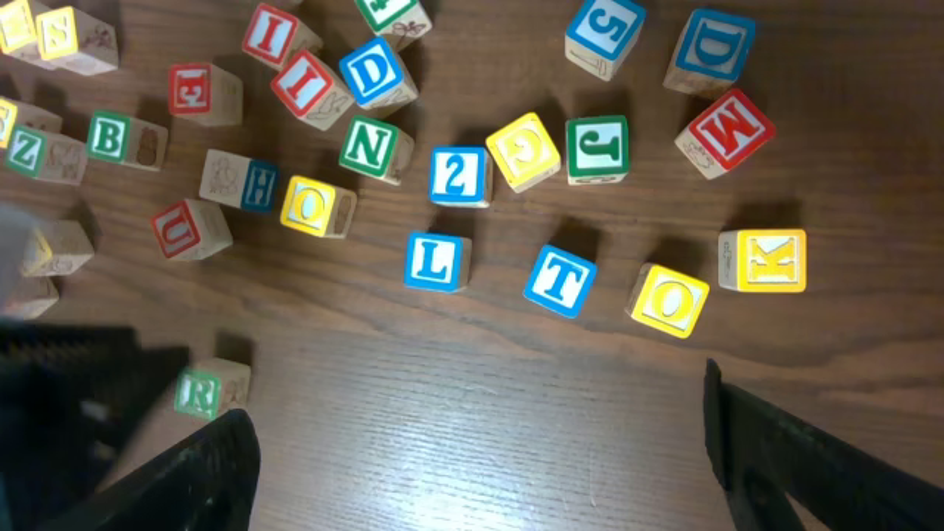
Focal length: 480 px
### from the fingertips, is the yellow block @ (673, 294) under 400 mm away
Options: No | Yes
Yes

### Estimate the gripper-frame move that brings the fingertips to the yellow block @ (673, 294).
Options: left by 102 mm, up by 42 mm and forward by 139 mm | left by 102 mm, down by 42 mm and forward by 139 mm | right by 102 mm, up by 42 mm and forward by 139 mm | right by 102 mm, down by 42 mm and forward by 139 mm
right by 102 mm, down by 42 mm and forward by 139 mm

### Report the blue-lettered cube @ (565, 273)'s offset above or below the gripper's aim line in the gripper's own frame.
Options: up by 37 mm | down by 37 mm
down by 37 mm

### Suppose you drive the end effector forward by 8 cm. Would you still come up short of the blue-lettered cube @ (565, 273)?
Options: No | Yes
Yes

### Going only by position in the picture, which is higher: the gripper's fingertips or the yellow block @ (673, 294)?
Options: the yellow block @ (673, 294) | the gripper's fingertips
the yellow block @ (673, 294)

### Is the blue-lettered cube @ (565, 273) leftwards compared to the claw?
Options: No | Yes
No

